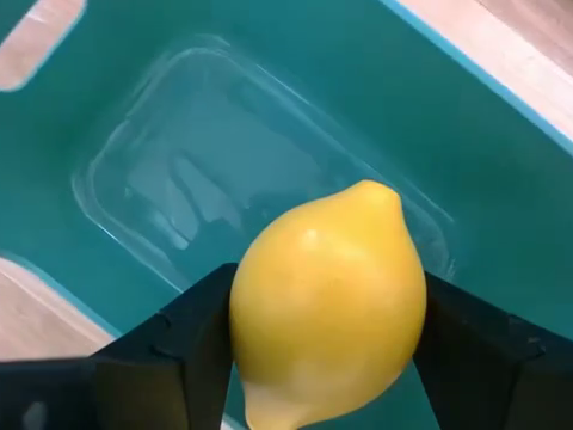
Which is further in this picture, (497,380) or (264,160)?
(264,160)

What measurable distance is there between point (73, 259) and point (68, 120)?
0.042m

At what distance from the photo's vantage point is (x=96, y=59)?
11.3 centimetres

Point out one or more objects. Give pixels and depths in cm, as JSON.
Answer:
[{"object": "yellow lemon", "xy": [326, 306], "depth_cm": 6.4}]

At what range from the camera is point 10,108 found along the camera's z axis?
0.325 feet

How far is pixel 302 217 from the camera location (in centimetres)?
7.5

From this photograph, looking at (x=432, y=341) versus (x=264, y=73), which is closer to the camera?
(x=432, y=341)

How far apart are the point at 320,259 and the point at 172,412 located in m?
0.033

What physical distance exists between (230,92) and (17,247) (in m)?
0.081

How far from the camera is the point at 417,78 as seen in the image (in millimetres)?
92

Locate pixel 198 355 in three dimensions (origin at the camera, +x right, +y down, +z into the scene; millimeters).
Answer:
(-15, 25, 68)

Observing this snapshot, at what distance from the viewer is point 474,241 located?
0.439 ft

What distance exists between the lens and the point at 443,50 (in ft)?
0.262

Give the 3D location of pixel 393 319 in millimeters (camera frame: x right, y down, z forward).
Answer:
(18, 18, 66)

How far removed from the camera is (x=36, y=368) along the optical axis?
0.036 metres

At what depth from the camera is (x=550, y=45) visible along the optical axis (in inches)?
5.60

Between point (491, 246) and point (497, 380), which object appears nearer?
point (497, 380)

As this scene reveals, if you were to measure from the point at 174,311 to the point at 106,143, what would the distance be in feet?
0.267
